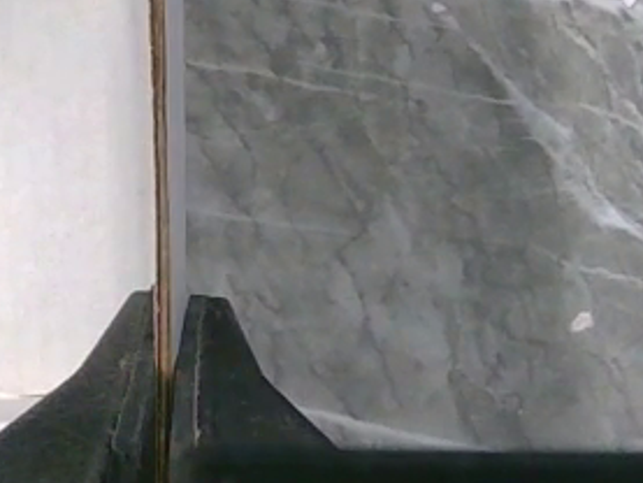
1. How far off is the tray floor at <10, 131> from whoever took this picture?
23.8 cm
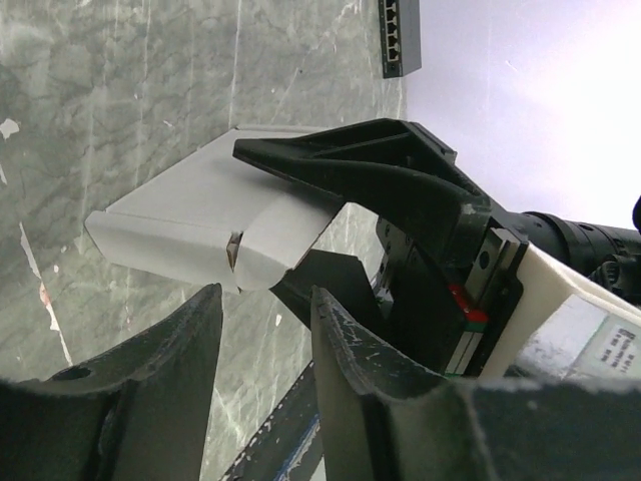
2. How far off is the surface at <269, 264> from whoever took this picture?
16.4 cm
